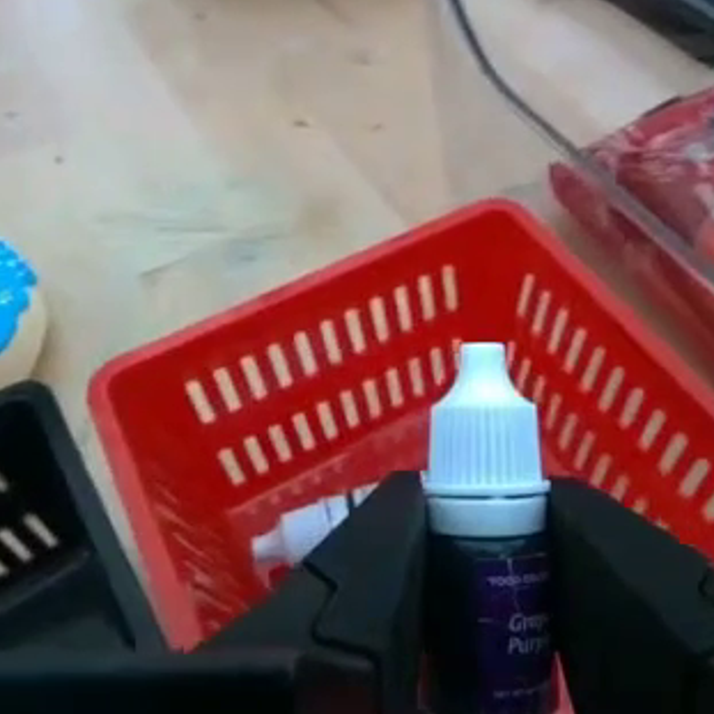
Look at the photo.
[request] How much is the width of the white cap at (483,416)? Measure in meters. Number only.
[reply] 0.014
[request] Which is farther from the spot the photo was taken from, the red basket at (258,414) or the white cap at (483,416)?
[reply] red basket
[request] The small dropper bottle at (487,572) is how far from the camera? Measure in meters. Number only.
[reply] 0.090
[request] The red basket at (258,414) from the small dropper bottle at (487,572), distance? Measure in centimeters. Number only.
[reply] 11.2
